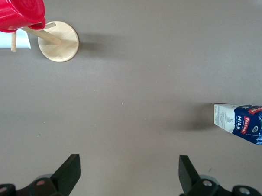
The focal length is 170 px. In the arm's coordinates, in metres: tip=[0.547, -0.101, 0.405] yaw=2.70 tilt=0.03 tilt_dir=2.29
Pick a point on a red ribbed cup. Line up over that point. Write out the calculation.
Red ribbed cup: pixel (21, 11)
Spot straight below the gripper: (133, 108)
Gap right in the picture ≈ -0.165 m
Gap up in the picture ≈ 0.194 m
Picture right, in the arm's axes = (cos(yaw), sin(yaw)) = (cos(2.70), sin(2.70)) = (-0.904, 0.427)
Picture up, in the arm's axes = (-sin(yaw), cos(yaw)) = (-0.427, -0.904)
Move = gap right * picture right + gap up * picture up = -0.165 * (-0.904, 0.427) + 0.194 * (-0.427, -0.904) = (0.066, -0.246) m
Target = tip + move = (0.547, -0.101) + (0.066, -0.246) = (0.613, -0.347) m
Distance to move = sqrt(0.066^2 + (-0.246)^2) = 0.255 m
Lined up already (within 0.02 m)? 0.255 >= 0.02, so no
